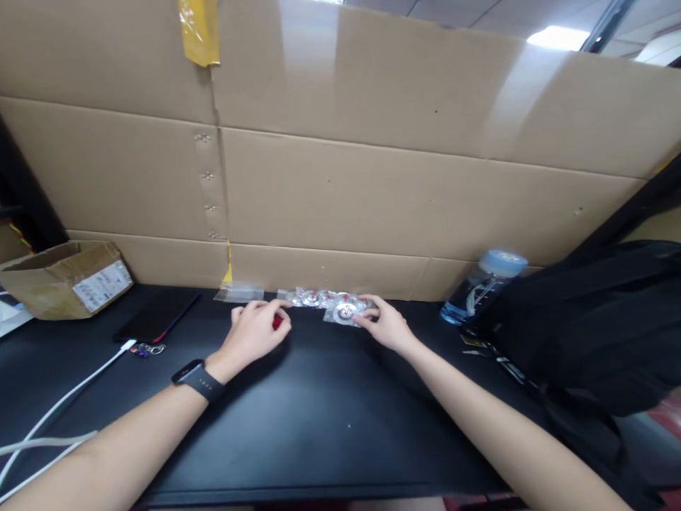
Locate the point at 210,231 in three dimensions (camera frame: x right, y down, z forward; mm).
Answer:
(-267, -65, 433)

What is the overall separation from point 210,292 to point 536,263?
2.676 ft

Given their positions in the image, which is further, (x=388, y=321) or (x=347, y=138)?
(x=388, y=321)

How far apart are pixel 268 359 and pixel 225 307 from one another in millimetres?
184

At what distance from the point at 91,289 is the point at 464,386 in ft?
2.159

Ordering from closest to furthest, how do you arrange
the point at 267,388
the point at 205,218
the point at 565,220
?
1. the point at 267,388
2. the point at 205,218
3. the point at 565,220

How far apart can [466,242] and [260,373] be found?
54.6 centimetres

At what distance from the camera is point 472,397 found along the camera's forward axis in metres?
0.310

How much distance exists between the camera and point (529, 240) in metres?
0.551

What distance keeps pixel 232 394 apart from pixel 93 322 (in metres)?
0.321

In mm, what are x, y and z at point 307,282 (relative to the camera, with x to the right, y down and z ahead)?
(-86, 91, 560)

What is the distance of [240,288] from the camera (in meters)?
0.535

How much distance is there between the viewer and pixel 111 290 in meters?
0.418

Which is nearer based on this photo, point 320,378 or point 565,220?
point 320,378

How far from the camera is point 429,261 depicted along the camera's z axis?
55.9cm

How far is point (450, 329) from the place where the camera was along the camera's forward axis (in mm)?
571

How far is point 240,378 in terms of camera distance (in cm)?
34.2

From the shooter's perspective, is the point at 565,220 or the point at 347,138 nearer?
the point at 347,138

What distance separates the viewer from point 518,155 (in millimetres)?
419

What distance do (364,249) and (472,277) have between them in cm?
25.5

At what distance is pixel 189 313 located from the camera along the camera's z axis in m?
0.434

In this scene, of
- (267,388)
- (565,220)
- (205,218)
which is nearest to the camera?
(267,388)

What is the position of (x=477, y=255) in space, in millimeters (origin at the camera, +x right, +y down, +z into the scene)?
(324, -1, 563)
